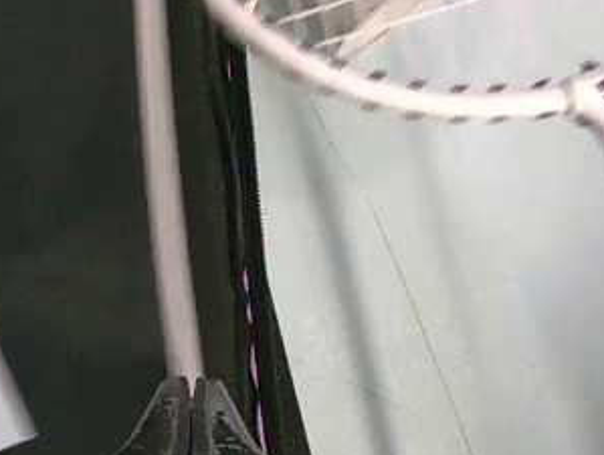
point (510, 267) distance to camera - 12.2 inches
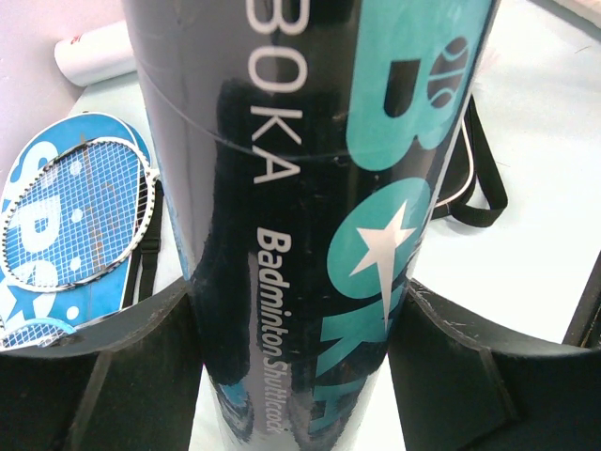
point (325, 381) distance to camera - 4.0 inches
